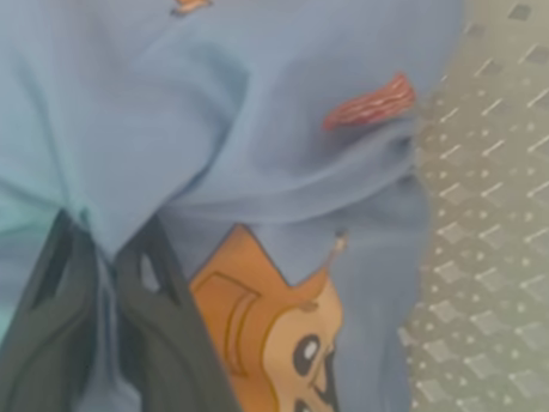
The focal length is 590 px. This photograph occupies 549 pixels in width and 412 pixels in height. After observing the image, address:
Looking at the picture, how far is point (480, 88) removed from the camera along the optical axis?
0.501ft

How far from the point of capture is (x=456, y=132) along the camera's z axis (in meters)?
0.16

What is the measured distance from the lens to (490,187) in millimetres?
160

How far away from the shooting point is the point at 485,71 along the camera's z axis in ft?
0.49

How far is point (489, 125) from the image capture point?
0.506 feet

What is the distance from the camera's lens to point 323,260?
4.40 inches

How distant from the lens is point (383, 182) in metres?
0.12

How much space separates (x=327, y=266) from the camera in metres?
0.11

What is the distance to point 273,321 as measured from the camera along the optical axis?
105mm
